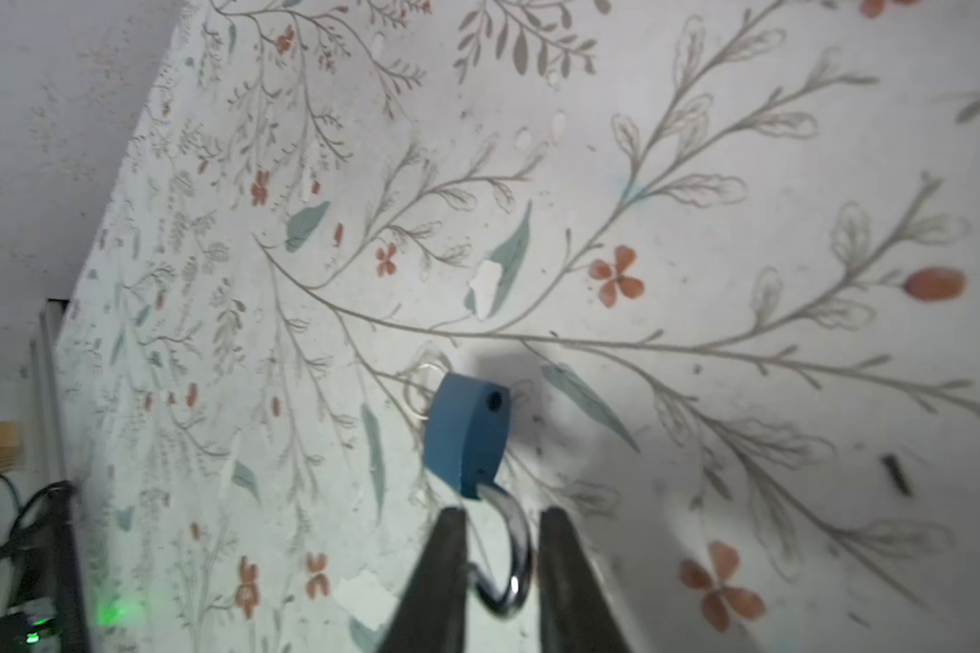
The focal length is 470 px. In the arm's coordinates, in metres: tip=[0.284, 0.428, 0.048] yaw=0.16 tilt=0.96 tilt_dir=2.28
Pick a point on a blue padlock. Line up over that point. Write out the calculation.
Blue padlock: pixel (464, 439)
Going straight down, the gripper lands at: (516, 529)
Error right in the picture ~ -0.008 m
Error up in the picture ~ 0.017 m
Picture right, in the arm's axes = (cos(yaw), sin(yaw)) = (cos(0.16), sin(0.16)) = (0.987, 0.159)
Picture up, in the arm's axes = (-sin(yaw), cos(yaw)) = (-0.159, 0.987)
Move = error right * picture right + error up * picture up = -0.008 * (0.987, 0.159) + 0.017 * (-0.159, 0.987) = (-0.011, 0.016) m
New position = tip + move = (0.284, 0.428) + (-0.011, 0.016) = (0.273, 0.444) m
Distance to move = sqrt((-0.011)**2 + 0.016**2) = 0.019 m
Lined up before moving (within 0.02 m)? 0.019 < 0.02, so yes
